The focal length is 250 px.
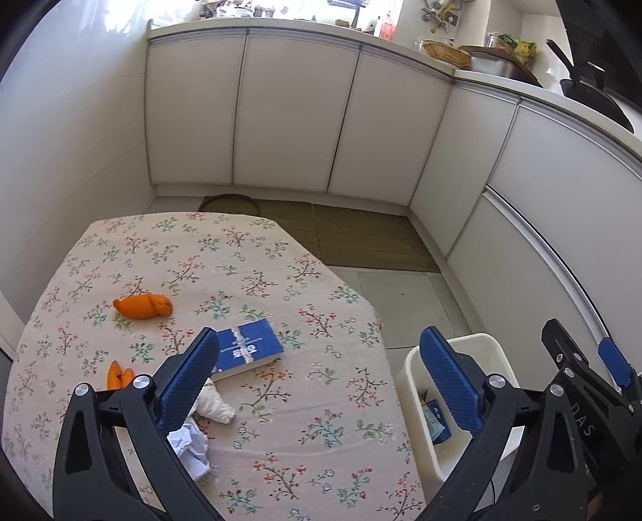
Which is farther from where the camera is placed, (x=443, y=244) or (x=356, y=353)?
(x=443, y=244)

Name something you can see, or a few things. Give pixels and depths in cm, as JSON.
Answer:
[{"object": "orange peel", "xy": [143, 306], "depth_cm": 27.1}, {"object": "floral tablecloth", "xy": [280, 453], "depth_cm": 20.1}, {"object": "blue book", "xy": [249, 348], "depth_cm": 27.1}, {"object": "crumpled white paper", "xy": [191, 451], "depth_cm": 15.5}, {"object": "twisted cream tissue", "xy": [214, 405], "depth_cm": 20.6}]

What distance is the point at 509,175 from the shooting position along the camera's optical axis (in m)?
0.523

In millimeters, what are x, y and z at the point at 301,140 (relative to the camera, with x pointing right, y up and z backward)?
(-73, 465, -861)

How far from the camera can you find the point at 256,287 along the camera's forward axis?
1.198 ft

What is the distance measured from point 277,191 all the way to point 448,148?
731 millimetres

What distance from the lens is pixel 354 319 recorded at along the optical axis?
1.172ft

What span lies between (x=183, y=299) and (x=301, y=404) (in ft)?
0.713

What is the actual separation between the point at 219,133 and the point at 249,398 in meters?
0.899

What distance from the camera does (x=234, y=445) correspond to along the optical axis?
19.6 cm

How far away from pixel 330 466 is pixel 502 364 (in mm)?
343

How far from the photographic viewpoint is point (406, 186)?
3.410 feet

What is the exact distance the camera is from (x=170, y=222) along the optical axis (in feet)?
1.366

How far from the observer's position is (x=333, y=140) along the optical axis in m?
0.875

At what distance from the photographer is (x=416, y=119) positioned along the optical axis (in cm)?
82.3

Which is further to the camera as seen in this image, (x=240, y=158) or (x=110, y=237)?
(x=240, y=158)

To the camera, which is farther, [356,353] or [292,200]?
[292,200]

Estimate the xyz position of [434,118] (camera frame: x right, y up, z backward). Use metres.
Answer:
(0.469, 0.591, -0.818)
